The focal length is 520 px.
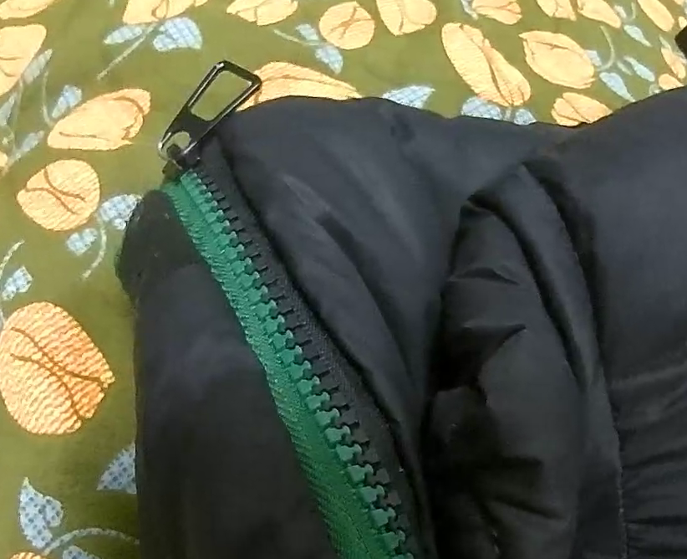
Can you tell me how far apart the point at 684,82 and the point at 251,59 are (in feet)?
0.900

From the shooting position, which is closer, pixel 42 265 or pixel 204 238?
pixel 204 238

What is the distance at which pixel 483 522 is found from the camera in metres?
0.078

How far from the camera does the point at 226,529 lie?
70 mm

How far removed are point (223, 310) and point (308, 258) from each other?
0.059ft

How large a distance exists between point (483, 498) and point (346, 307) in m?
0.041

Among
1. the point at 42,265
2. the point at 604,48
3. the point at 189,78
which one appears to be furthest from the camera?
the point at 604,48

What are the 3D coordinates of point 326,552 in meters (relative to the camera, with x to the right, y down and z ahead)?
(-0.003, 0.039, 0.067)

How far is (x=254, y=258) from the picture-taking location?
0.095m

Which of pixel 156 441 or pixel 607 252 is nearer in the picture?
pixel 156 441

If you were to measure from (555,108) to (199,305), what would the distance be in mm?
195

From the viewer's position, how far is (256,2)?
205mm

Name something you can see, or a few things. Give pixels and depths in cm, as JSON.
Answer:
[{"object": "green zipper", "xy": [307, 391], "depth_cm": 8.0}]

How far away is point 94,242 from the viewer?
0.146 m

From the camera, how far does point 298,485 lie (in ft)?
0.238

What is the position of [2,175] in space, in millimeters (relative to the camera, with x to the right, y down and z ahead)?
(-124, -45, 156)

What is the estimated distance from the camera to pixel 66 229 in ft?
0.481

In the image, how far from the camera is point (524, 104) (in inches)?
8.37
